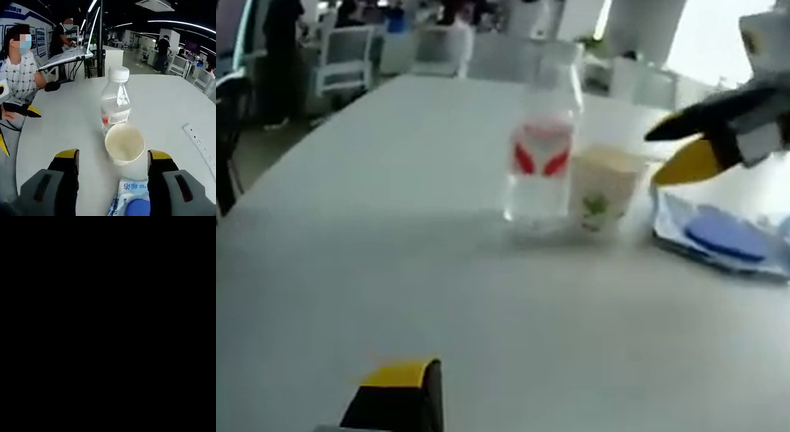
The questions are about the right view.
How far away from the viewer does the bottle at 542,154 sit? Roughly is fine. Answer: The depth is 10 inches.
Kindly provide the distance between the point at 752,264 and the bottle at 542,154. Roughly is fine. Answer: Around 10 inches.
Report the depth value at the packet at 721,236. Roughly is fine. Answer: Approximately 12 inches.
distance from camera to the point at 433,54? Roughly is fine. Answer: Around 88 inches.
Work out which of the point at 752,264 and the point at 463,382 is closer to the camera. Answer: It looks like the point at 463,382 is nearer.
